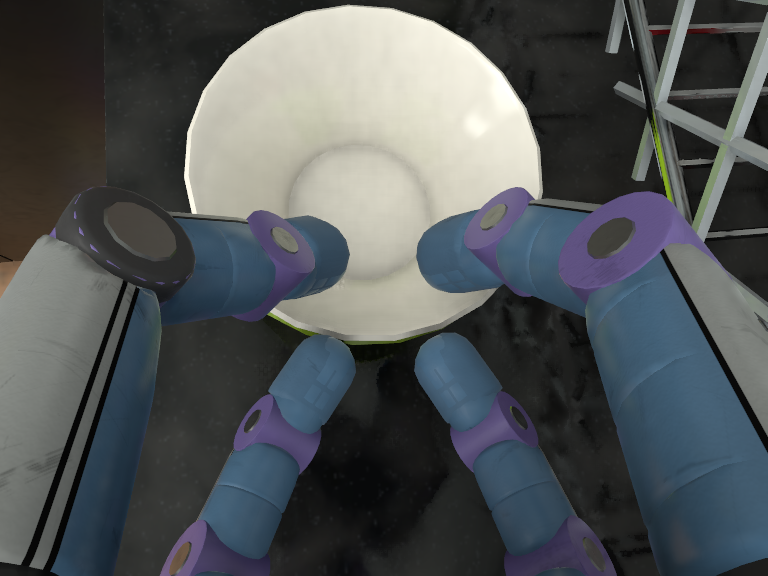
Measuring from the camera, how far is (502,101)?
210mm

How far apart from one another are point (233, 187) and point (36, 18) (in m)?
0.39

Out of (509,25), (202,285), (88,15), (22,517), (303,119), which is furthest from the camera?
(88,15)

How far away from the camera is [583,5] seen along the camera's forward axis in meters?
0.30

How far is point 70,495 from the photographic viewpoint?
0.184ft

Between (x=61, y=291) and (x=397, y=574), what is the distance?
0.21 m

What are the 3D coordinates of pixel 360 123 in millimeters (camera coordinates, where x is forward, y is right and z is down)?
(244, -11, -74)

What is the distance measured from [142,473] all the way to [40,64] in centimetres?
46.6

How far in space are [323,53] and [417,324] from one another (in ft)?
0.38

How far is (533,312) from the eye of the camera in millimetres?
263

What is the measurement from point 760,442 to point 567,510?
4.10 inches

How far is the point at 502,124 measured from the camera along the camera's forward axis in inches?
8.39

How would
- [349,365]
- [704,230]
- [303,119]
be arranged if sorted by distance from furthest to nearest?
[303,119] → [704,230] → [349,365]

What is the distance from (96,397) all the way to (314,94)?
0.616 feet

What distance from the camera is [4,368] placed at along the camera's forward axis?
63 millimetres

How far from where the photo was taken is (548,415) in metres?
0.25

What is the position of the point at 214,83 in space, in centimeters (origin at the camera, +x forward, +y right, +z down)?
(19.4, -6.1, -7.3)

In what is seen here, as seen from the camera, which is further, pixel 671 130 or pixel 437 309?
pixel 671 130

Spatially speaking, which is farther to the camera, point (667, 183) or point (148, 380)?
point (667, 183)

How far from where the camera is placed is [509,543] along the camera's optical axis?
14.9 cm

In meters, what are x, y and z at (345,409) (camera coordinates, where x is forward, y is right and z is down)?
(0.244, -0.017, 0.055)

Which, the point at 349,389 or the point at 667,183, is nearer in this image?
the point at 667,183

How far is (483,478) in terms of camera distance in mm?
159
